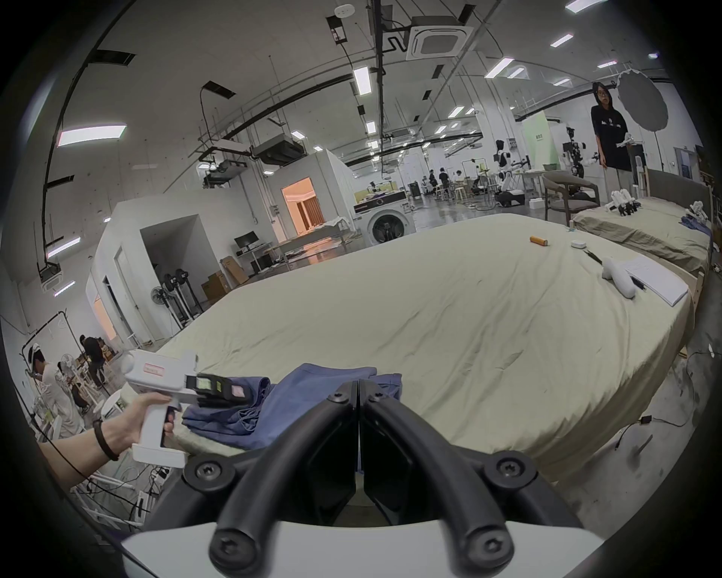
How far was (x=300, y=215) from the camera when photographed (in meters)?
7.21

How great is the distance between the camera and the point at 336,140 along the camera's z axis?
24.416 feet

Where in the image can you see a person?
[610,134]

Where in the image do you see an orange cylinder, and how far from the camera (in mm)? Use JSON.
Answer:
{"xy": [538, 240], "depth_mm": 537}

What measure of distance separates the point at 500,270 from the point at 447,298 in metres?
0.19

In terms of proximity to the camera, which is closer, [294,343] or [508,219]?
[294,343]

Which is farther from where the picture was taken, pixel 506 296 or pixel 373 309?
pixel 373 309

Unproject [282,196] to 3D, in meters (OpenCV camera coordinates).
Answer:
(-2.748, -3.243, 6.752)

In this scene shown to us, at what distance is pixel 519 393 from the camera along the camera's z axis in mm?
202

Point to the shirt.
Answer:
(312, 392)

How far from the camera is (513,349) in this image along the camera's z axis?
0.872 ft

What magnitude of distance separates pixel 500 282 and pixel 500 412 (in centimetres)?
33.5

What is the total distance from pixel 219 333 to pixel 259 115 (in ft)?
17.19

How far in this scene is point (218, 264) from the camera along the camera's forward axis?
4.99m

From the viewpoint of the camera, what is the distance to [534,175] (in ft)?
10.90

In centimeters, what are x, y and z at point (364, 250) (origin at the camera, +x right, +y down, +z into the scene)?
(1.9, -22.3, 121.3)

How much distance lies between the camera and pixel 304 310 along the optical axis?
678 mm

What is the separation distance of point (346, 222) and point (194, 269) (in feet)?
18.07

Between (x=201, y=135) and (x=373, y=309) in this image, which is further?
(x=201, y=135)

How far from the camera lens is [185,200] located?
403.1 cm

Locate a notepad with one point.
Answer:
(658,279)
